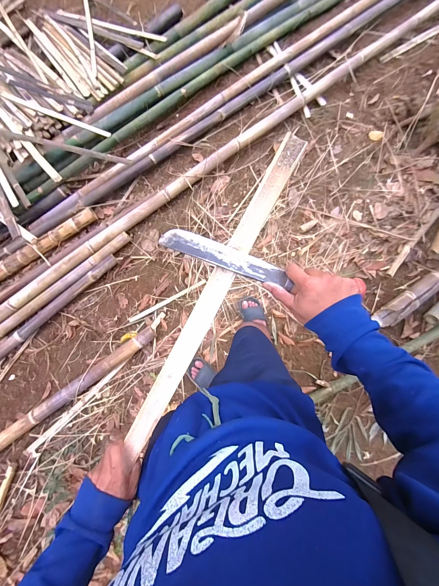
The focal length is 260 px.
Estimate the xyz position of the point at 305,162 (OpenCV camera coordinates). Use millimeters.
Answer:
(520, -792, 1615)

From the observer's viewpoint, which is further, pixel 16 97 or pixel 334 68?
pixel 334 68

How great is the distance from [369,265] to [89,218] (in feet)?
5.043

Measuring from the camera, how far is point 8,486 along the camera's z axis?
3.961 feet

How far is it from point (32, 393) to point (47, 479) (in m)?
0.398

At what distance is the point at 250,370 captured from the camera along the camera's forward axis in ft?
2.026

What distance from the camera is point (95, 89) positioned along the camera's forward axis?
1479mm

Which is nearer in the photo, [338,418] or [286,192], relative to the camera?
[338,418]

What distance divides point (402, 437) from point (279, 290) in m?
0.242

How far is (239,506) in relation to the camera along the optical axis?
218 mm

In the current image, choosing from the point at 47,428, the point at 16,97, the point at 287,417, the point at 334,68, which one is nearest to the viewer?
the point at 287,417

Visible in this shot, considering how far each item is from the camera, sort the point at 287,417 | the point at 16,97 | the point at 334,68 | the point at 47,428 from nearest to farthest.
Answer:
the point at 287,417, the point at 47,428, the point at 16,97, the point at 334,68

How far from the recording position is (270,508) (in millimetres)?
202

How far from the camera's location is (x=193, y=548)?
0.200 metres

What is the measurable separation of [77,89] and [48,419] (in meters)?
1.778

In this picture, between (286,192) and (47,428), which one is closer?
(47,428)

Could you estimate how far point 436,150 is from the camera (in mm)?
1638

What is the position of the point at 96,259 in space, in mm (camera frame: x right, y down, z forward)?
(-644, -171, 1357)

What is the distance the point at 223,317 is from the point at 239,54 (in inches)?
62.26

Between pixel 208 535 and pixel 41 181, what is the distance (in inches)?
67.95

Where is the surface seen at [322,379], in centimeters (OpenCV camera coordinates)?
(50.7, 42.8, 130.3)

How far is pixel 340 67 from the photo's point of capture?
5.387 ft

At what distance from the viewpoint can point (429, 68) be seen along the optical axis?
5.680 ft
